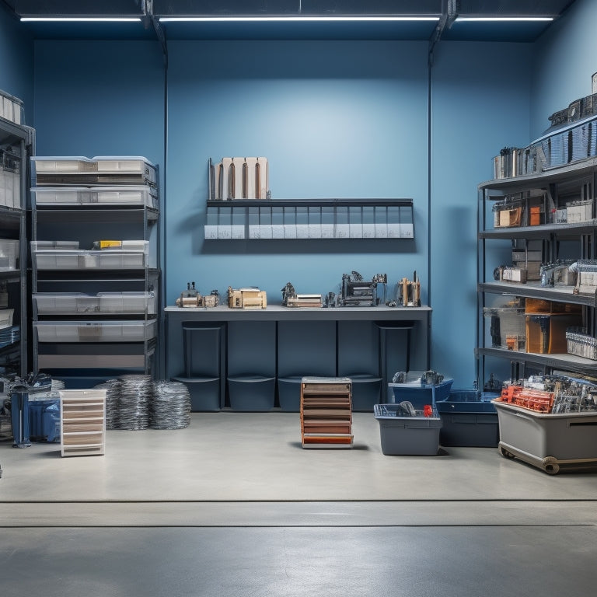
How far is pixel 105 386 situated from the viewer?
680 centimetres

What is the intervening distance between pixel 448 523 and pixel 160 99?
547cm

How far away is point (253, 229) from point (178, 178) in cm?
101

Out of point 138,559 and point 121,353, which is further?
point 121,353

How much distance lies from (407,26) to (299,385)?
3768 millimetres

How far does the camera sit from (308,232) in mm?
7492

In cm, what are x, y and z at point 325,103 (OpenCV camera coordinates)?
(28, -207, 770)

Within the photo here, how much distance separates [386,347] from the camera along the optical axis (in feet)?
24.9

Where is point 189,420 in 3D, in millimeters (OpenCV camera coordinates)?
(-1020, 1144, 6766)

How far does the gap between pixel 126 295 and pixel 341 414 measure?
100 inches

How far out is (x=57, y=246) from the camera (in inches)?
279

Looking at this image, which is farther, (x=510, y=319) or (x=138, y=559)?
(x=510, y=319)

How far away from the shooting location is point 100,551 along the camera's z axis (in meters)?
3.71

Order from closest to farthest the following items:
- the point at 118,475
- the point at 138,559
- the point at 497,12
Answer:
the point at 138,559 < the point at 118,475 < the point at 497,12

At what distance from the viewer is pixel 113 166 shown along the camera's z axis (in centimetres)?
708

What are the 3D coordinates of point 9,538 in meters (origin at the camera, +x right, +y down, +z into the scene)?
(-1.55, 1.29, 3.88)

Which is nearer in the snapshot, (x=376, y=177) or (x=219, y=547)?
(x=219, y=547)

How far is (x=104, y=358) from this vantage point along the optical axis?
279 inches

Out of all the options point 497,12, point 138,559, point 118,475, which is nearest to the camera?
point 138,559

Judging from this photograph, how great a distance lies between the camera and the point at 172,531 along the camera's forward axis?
13.1 ft

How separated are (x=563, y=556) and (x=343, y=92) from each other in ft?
17.8

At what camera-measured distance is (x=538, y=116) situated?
7.51 m

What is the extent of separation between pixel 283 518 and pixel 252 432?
2.32 metres
